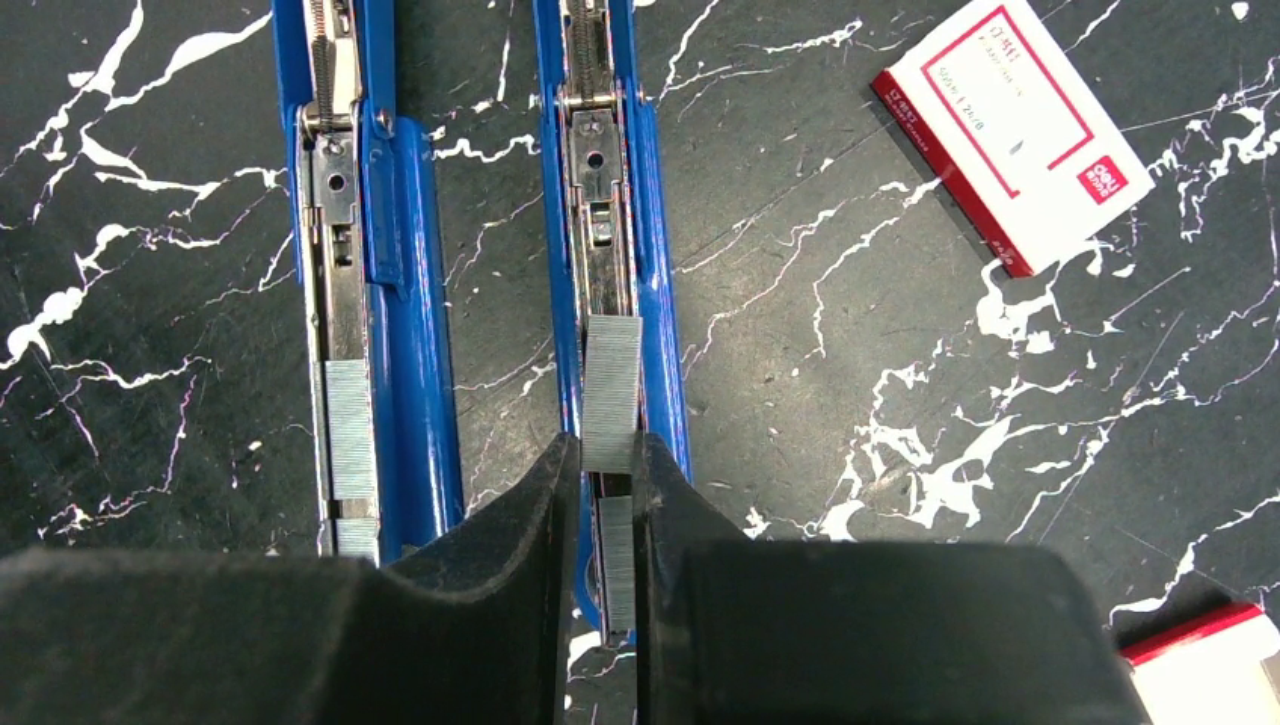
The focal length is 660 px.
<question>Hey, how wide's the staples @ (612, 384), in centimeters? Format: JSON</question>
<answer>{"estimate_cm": 1.3}</answer>
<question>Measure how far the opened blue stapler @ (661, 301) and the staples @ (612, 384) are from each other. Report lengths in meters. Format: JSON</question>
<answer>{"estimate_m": 0.037}</answer>
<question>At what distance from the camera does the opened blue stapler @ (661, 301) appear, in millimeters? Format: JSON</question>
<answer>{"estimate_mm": 175}</answer>
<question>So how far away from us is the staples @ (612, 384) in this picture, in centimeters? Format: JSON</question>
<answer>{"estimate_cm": 14.8}</answer>
